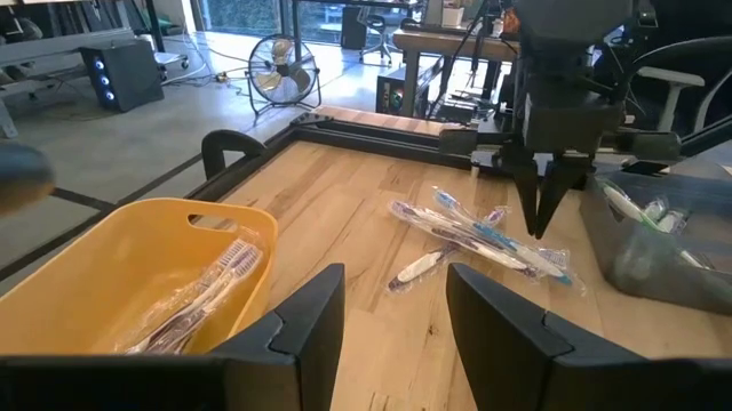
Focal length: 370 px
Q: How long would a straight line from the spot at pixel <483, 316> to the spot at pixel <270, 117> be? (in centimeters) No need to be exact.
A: 331cm
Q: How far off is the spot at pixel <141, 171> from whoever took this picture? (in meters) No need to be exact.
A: 2.30m
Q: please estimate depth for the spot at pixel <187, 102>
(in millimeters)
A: 3443mm
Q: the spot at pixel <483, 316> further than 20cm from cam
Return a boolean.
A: false
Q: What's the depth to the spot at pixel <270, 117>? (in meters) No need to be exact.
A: 3.17m
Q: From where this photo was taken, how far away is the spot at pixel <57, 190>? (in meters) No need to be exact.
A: 2.08m
